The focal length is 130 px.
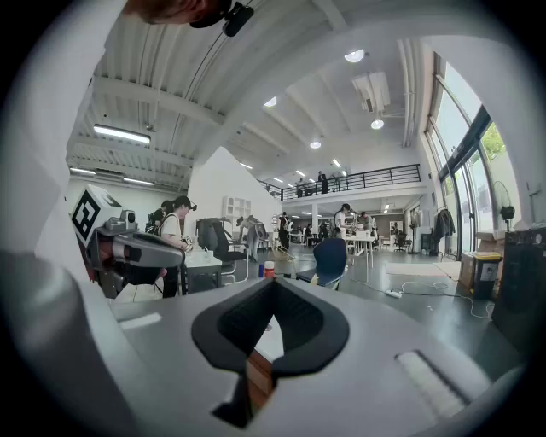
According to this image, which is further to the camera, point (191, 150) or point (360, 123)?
point (360, 123)

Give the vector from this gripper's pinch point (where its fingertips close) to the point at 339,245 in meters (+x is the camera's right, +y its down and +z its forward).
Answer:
(0.733, 0.307, 1.281)

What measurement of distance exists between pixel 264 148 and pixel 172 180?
212.85 inches

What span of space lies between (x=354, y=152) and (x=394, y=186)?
2.667 m

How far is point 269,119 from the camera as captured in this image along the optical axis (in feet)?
17.018

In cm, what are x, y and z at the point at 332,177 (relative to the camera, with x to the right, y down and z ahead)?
(298.1, -196.4, 644.5)

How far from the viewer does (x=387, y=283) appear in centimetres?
162.1

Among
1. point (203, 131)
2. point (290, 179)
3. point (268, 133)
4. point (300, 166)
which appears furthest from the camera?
point (290, 179)

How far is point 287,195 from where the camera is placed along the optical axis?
26.953 ft

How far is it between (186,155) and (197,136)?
1017 millimetres

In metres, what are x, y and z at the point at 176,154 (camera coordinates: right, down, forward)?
(-2.562, -1.519, 2.601)

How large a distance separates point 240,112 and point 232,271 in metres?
2.624

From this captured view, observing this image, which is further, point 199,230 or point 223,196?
point 223,196

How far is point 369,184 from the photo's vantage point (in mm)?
5074

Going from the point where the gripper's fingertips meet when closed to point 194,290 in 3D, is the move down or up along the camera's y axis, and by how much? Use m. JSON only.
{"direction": "down", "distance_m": 0.875}

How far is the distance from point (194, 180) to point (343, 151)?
6883mm

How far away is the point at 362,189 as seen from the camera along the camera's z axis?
5086mm

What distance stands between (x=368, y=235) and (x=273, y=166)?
7291 mm

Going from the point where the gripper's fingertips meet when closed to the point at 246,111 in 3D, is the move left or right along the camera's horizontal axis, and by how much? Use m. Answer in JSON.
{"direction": "left", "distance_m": 0.370}

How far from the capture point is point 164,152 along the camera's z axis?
2.373 m

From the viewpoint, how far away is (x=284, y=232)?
521.5 centimetres

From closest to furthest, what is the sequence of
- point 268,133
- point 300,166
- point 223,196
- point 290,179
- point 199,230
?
point 199,230, point 223,196, point 268,133, point 300,166, point 290,179

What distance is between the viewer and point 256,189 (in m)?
4.987

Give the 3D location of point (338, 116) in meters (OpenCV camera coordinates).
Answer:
(2.783, -4.441, 4.648)

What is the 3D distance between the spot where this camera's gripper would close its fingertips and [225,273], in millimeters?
2553

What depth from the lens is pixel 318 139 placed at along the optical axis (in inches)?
255.62
